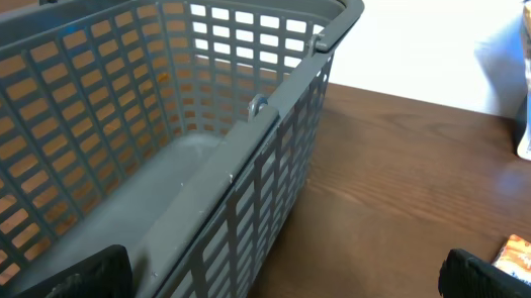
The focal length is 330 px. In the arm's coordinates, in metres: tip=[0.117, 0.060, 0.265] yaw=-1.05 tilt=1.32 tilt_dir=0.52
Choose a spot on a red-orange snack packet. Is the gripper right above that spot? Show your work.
Red-orange snack packet: at (524, 261)
Where the gripper would land: below the image
Gap right in the image ≈ 0.294 m
Gap up in the image ≈ 0.160 m
Image right, in the arm's axes = (cos(yaw), sin(yaw)) = (cos(-1.05), sin(-1.05)) = (0.498, -0.867)
Image up, in the arm's axes = (-sin(yaw), cos(yaw)) = (0.867, 0.498)
Move = gap right × image right + gap up × image up = 0.294 × (0.498, -0.867) + 0.160 × (0.867, 0.498) = (0.285, -0.175) m
Goal = tip + move = (0.117, 0.060) + (0.285, -0.175) = (0.402, -0.115) m
Distance to move = √(0.285² + (-0.175)²) = 0.334 m
Lined up (within 0.02 m)? 0.334 ≥ 0.02, so no
